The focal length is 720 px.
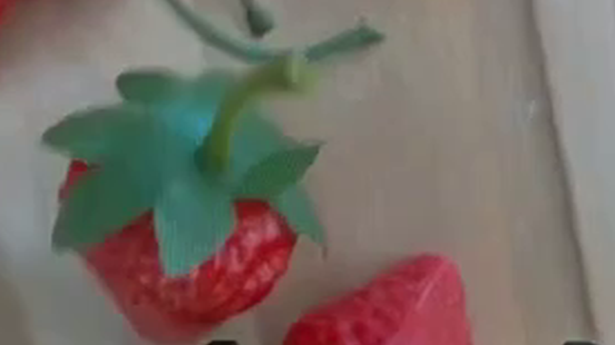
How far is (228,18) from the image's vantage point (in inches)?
4.68

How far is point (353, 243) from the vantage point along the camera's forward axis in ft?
0.388

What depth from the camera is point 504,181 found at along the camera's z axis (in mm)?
118

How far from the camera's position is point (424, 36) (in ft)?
0.390

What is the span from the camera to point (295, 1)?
4.68 inches

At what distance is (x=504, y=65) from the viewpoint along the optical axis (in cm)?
11.9

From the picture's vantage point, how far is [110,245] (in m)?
0.089

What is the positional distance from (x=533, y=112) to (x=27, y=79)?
0.081m

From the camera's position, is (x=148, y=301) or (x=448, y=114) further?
(x=448, y=114)

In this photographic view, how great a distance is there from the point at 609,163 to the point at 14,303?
10.0 centimetres

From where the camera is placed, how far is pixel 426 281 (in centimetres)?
10.5

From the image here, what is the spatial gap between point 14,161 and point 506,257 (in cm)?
8.1

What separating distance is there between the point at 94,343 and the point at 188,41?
0.051 meters

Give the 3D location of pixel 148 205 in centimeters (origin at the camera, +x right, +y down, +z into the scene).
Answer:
(-1.9, 0.4, 8.8)

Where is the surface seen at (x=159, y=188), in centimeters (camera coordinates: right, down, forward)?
(-1.8, 0.2, 8.9)

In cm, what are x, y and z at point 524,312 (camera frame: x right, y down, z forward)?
(3.6, 2.3, 11.8)

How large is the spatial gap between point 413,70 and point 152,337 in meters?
0.058

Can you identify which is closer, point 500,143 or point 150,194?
point 150,194

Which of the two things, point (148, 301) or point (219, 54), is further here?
point (219, 54)

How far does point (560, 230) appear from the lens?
11.8 cm

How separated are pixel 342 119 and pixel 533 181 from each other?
0.033 meters
